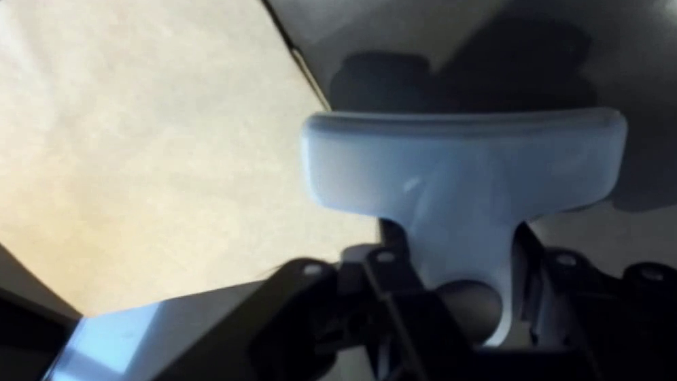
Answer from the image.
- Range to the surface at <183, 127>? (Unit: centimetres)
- 17.5 cm
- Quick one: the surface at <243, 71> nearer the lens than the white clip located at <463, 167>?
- nope
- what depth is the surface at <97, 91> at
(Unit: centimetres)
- 17.1 cm
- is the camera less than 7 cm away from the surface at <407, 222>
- nope
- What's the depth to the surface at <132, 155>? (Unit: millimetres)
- 185 mm
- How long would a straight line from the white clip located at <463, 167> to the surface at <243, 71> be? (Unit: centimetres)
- 7.5 cm
